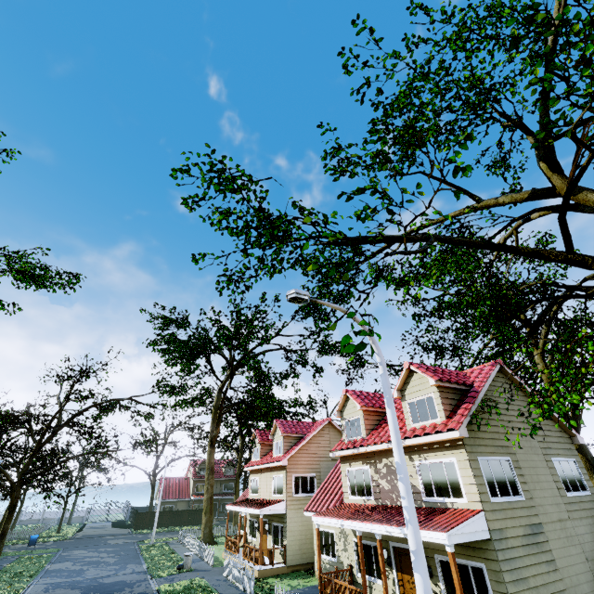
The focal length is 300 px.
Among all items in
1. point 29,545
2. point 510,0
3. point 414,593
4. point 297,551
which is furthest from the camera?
point 29,545

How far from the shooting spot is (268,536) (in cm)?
2216

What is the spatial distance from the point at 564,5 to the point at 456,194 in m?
8.81

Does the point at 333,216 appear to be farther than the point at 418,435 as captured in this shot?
No

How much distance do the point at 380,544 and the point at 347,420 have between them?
6.41 m

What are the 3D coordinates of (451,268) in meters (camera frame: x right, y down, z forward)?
(4.98, -0.91, 9.57)

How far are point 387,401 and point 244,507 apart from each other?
2165 cm

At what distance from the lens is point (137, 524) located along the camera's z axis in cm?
4381

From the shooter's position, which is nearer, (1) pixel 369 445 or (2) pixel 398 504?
(2) pixel 398 504

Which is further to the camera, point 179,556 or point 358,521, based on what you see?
point 179,556

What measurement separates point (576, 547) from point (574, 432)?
16.9ft

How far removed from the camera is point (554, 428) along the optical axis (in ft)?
46.5

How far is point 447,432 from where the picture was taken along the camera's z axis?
436 inches

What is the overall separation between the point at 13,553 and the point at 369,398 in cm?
3814

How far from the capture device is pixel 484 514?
9.84 meters

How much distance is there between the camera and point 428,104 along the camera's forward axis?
9578mm

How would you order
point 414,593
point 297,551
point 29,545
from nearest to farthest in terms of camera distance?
1. point 414,593
2. point 297,551
3. point 29,545

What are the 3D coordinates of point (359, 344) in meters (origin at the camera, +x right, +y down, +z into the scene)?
(0.74, 0.57, 3.53)

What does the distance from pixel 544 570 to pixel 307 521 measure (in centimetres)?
1513

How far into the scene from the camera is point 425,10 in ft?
32.4

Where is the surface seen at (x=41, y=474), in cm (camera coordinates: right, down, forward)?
(-1481, 1029, 1720)

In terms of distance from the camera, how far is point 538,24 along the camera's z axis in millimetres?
18016

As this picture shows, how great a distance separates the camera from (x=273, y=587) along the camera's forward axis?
1658 cm
